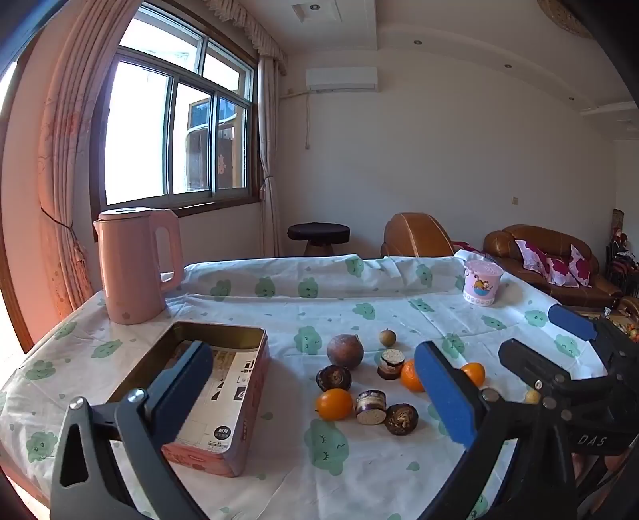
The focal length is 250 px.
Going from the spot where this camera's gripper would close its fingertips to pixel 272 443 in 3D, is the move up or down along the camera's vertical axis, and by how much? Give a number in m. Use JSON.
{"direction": "down", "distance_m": 0.135}

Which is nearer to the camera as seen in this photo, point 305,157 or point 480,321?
point 480,321

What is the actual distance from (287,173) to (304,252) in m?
0.95

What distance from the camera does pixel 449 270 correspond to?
1.873 feet

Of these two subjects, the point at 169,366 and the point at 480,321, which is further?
the point at 480,321

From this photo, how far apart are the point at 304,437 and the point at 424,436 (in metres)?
0.13

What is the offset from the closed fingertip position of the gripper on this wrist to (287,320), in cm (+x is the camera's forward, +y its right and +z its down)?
(29.8, -4.5, 4.8)

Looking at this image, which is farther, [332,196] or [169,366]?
[332,196]

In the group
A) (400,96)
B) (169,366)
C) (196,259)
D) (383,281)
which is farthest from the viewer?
(400,96)

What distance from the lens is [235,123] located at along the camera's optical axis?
6.501 ft

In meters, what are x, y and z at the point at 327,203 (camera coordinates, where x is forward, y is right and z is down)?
(2.608, 0.162, -0.776)

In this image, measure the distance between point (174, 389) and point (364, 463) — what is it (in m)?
0.20

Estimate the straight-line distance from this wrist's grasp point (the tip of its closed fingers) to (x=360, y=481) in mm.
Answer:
160

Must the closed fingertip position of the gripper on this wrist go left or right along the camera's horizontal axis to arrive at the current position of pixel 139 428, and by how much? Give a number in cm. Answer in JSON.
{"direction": "left", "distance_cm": 5.1}

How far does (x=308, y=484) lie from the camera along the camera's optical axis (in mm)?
157

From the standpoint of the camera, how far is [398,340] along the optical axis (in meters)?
0.37

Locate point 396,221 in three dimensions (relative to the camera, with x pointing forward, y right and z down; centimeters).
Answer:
(178.1, 64.8, -40.0)

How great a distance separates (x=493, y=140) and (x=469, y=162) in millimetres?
480

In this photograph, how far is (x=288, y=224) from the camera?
8.996 feet

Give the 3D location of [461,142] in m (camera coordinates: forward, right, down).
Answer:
(2.031, 1.638, -1.444)

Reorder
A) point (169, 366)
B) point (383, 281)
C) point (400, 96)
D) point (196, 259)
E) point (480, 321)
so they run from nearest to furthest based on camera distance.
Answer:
1. point (169, 366)
2. point (480, 321)
3. point (383, 281)
4. point (196, 259)
5. point (400, 96)

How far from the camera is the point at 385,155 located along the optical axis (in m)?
2.31

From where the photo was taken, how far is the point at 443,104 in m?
1.93

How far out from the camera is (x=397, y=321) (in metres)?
0.43

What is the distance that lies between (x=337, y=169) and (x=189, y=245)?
68.76 inches

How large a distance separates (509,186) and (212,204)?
3102mm

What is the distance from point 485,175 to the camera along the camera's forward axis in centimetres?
207.6
